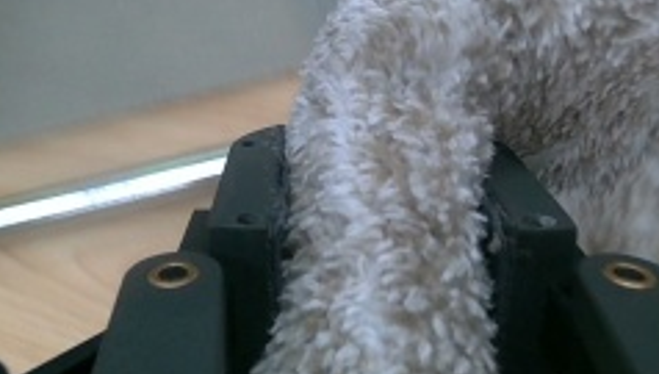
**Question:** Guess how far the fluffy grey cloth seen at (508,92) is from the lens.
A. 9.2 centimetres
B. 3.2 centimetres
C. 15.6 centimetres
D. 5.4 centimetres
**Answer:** A

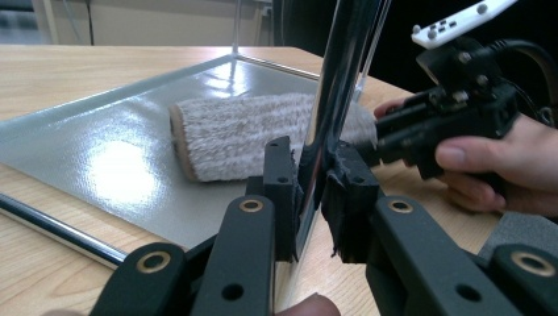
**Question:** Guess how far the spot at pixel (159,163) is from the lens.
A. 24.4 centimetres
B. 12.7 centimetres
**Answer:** A

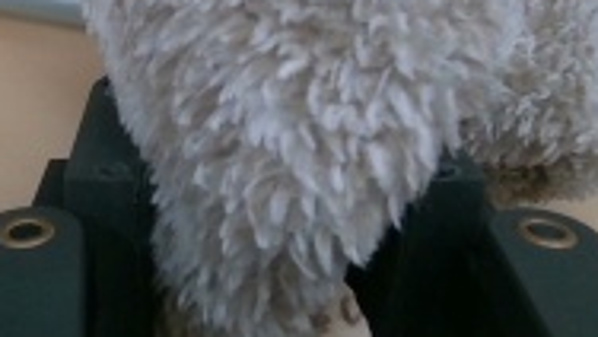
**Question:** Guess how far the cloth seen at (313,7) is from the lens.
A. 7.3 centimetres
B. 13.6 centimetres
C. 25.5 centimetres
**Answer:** A

